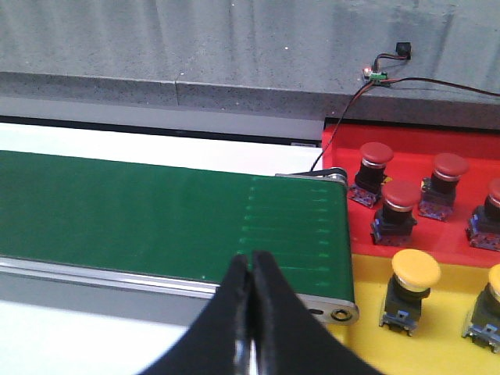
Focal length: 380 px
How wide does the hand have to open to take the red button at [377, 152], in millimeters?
36 mm
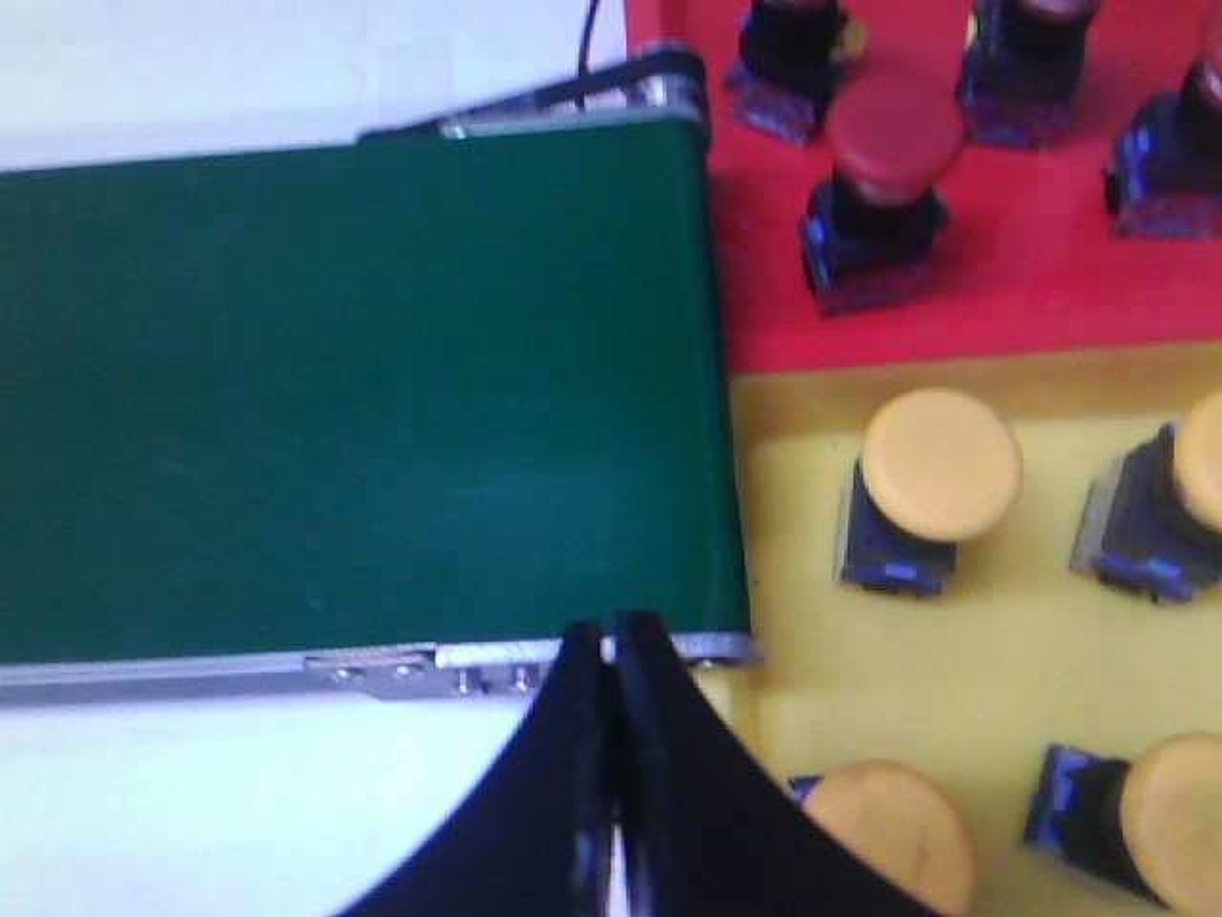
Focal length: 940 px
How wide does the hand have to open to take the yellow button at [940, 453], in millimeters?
37 mm
